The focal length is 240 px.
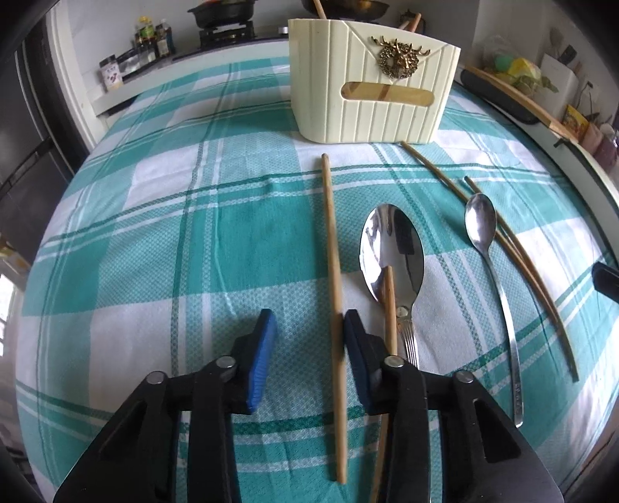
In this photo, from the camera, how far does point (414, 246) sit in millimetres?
133

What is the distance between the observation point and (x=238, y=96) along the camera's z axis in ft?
0.998

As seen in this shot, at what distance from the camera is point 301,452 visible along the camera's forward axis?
88mm

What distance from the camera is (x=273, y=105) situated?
0.906ft

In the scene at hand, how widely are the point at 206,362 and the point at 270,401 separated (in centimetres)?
4.0

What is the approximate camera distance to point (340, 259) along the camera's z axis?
14.8 cm

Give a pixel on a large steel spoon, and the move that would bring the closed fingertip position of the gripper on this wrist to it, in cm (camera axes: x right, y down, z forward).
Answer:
(393, 252), offset (5.0, -3.7, 0.3)

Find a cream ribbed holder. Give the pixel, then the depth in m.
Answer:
[371,81], 0.161 m

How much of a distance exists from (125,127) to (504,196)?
591 millimetres

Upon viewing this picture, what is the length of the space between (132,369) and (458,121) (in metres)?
0.484

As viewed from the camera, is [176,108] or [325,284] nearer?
[325,284]

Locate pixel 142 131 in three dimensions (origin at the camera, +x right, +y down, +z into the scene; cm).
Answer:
(-25.9, -19.6, 27.1)

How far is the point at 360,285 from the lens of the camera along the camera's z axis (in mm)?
138

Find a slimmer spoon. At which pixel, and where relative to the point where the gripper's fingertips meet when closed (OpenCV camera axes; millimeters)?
[482, 228], offset (137, -56, 19)

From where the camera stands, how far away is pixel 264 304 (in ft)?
0.432

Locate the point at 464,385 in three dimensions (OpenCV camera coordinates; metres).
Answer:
(0.054, 0.045, 0.061)

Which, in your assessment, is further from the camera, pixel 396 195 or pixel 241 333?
pixel 396 195

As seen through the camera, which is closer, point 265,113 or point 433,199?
point 433,199

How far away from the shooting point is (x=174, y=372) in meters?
0.108

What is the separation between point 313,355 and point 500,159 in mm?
344
